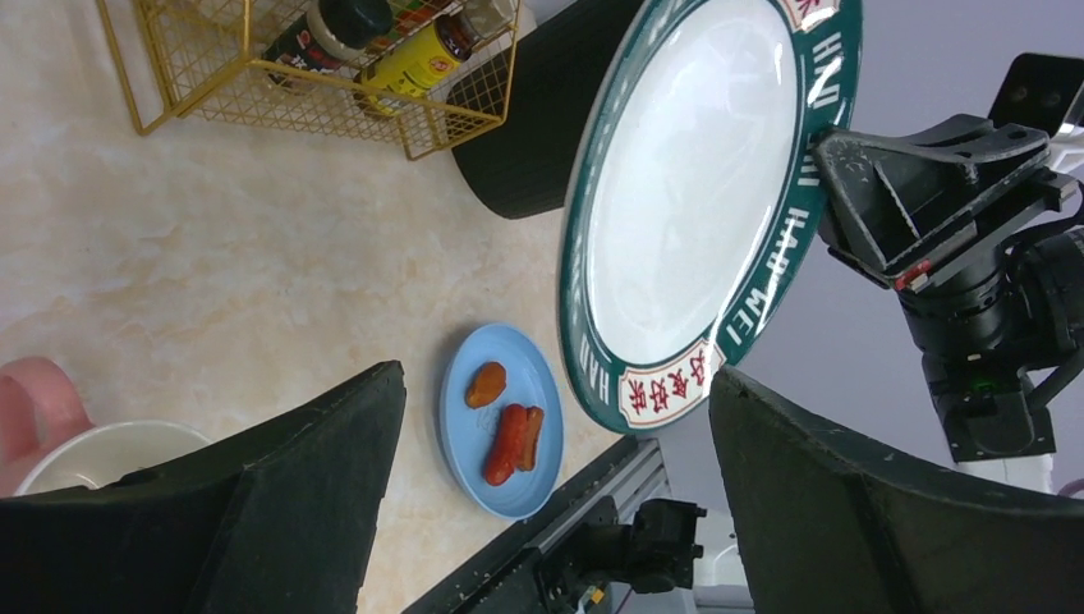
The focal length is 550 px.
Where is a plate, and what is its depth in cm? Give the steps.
Position in the image: (513, 499)
Edges: (501, 324), (501, 516)
Size in the image = 516 − 324 = 192 px
True size ≈ 19.6 cm
Depth = focal length × true size ÷ size in the image = 550 × 19.6 ÷ 192 = 56.1 cm
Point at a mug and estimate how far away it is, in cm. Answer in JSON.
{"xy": [81, 454], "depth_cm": 21.6}
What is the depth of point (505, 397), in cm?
60.2
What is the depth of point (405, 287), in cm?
51.9
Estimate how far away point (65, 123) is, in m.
0.315
